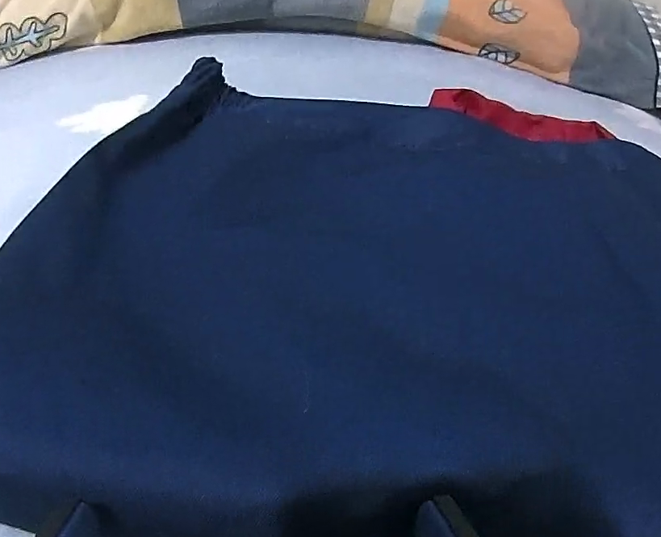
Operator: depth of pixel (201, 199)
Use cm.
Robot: Pixel (201, 199) sits about 20.6 centimeters away.
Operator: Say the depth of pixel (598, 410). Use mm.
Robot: It's 138 millimeters away.
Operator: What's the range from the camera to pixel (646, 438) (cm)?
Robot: Approximately 13.2 centimeters.
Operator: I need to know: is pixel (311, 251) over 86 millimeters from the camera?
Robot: yes
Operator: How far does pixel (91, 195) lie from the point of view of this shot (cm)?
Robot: Around 19.9 centimeters.
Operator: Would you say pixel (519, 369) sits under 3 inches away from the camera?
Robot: no
